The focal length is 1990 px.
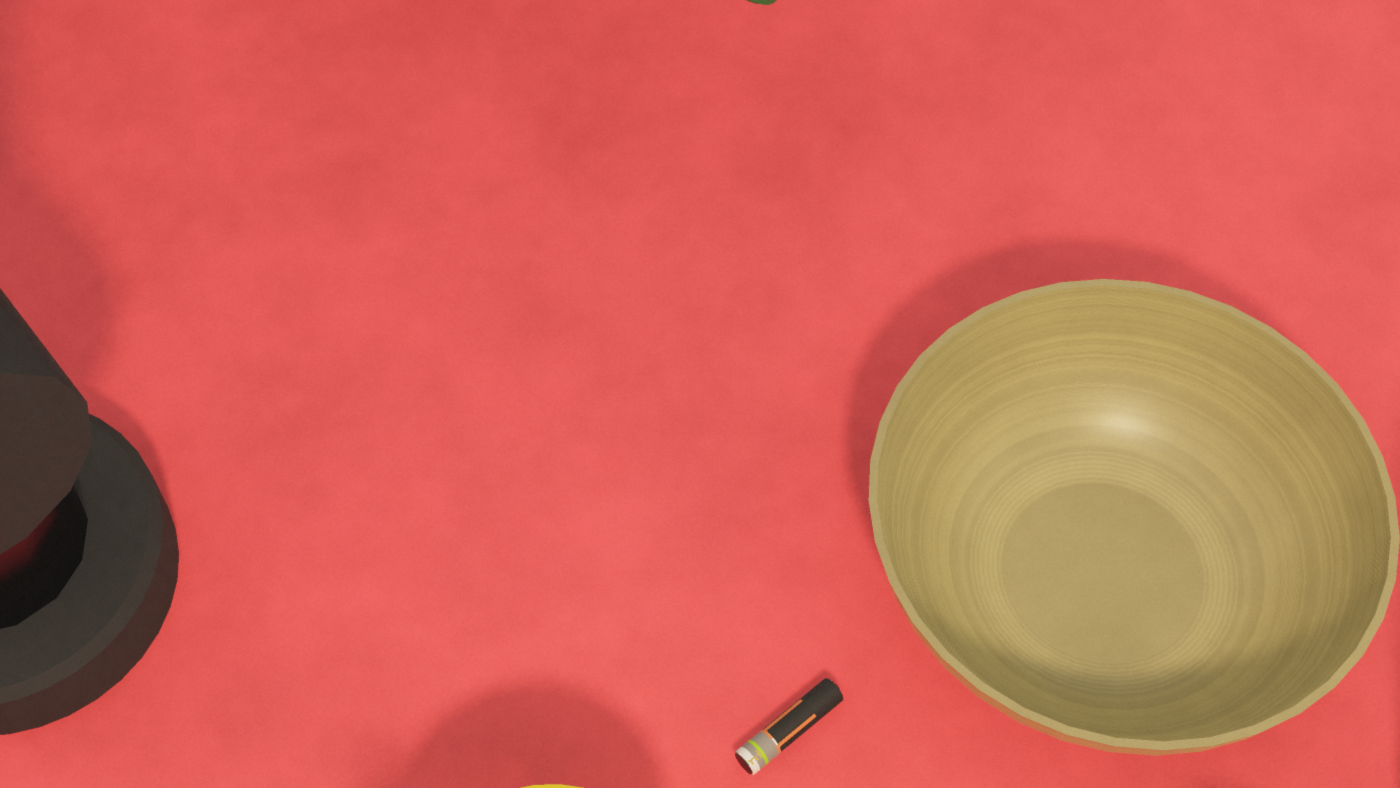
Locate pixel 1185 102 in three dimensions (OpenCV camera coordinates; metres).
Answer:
(0.212, -0.127, 0.867)

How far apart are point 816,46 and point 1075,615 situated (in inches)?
11.43

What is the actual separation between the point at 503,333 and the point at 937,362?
7.22 inches

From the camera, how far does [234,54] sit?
881 millimetres

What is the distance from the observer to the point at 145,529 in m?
0.724

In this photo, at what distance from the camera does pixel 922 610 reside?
709mm

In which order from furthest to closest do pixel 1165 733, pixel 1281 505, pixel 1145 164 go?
pixel 1145 164 > pixel 1281 505 > pixel 1165 733

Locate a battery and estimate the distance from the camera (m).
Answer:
(789, 726), 0.712 m

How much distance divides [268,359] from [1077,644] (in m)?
0.337

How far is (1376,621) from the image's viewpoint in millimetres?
674

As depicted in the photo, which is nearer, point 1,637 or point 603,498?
point 1,637

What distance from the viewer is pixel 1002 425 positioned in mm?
765

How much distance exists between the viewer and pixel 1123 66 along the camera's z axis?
0.877 meters

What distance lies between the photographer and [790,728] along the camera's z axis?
2.334ft

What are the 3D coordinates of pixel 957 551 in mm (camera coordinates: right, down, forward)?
(97, 59, 747)

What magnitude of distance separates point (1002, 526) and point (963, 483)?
0.073ft

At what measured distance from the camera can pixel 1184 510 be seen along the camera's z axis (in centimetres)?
76.1

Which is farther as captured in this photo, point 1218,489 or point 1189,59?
point 1189,59
